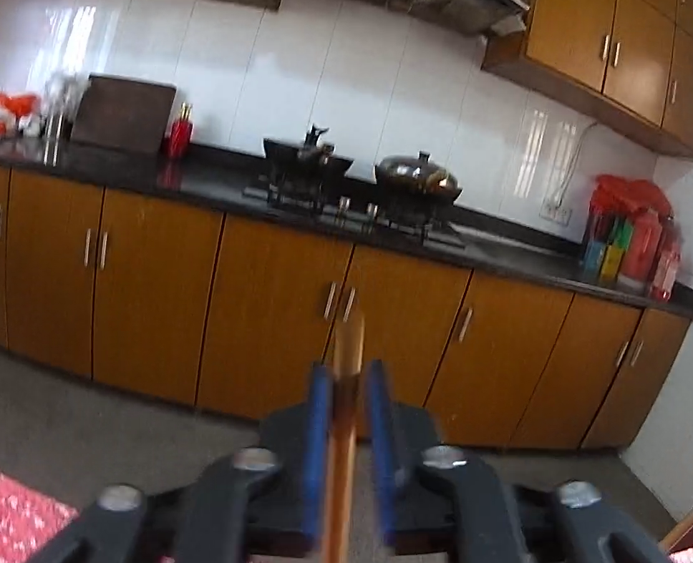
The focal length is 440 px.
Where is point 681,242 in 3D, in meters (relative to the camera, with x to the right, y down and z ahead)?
(1.612, -0.172, 1.662)

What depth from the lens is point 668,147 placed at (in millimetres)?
1651

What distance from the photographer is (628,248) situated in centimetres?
168.1

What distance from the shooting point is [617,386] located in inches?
61.18

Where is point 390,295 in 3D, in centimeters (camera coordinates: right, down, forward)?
(13.3, 4.3, 133.2)

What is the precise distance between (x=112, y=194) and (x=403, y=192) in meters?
0.942

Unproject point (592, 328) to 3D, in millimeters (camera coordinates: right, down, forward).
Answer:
(914, 181, 1452)

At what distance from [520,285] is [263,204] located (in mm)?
856

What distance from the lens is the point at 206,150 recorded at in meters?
1.661

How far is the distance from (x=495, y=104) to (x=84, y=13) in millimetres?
1888

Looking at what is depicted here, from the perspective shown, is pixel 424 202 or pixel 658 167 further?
pixel 658 167

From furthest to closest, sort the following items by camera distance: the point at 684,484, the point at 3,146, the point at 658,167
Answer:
1. the point at 658,167
2. the point at 684,484
3. the point at 3,146

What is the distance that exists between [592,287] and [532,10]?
104.4 cm

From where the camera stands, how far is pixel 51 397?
4.006 ft

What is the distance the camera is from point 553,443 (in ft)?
5.319

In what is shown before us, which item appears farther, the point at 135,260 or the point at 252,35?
the point at 252,35

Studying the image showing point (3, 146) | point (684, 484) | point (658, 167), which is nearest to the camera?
point (3, 146)

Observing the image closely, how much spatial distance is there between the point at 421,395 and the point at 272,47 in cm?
144.8

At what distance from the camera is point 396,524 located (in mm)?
65

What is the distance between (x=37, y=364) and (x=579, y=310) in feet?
6.572

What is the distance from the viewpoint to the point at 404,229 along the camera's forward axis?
1409mm

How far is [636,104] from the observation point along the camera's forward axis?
141.5 cm
